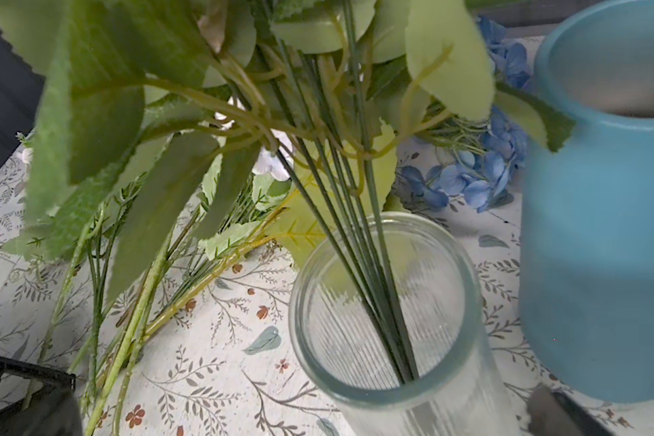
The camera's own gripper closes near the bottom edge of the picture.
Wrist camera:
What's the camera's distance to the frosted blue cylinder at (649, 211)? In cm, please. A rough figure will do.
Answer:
Maybe 16 centimeters.
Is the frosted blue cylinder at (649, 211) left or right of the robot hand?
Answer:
My answer: right.
